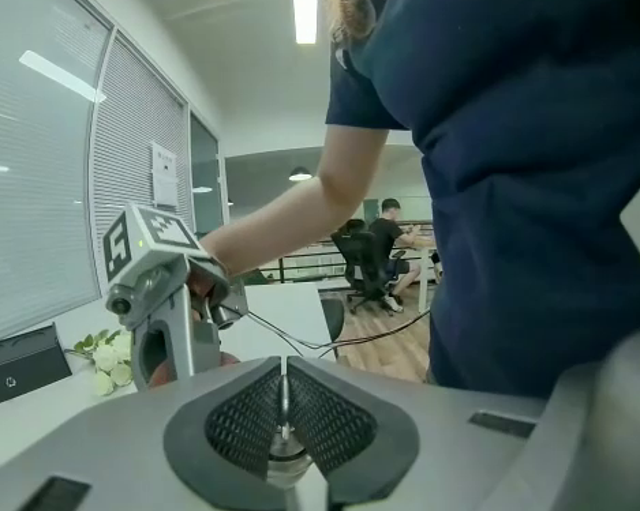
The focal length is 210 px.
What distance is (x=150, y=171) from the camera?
106.5cm

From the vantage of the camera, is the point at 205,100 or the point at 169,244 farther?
the point at 205,100

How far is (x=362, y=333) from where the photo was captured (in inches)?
71.77

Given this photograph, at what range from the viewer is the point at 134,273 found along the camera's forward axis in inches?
4.80

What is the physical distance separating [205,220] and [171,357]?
2.277m

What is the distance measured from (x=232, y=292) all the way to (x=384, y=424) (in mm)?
196

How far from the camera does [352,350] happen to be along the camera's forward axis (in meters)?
1.539

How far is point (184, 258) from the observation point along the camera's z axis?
138 mm

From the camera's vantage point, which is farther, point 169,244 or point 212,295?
point 212,295

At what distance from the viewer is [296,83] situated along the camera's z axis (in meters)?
2.531

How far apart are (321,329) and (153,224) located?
39.2 cm

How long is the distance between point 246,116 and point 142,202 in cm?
228.8

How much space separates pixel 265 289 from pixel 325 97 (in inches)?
123.93

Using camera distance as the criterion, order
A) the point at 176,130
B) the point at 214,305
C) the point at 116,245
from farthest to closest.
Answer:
the point at 176,130 > the point at 214,305 > the point at 116,245

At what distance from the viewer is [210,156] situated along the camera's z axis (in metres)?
2.237

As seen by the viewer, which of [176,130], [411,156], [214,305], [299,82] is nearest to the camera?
[214,305]

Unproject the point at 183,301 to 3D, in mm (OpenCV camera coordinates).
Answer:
(-97, 34, 126)

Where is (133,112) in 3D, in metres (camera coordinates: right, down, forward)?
(-1.143, -0.945, 0.819)

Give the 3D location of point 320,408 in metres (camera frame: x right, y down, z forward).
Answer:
(0.002, 0.065, 0.077)

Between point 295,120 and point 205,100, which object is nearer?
point 205,100

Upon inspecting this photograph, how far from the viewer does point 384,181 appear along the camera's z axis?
3415 millimetres

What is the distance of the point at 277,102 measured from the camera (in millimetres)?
2564

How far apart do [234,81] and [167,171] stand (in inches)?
89.18
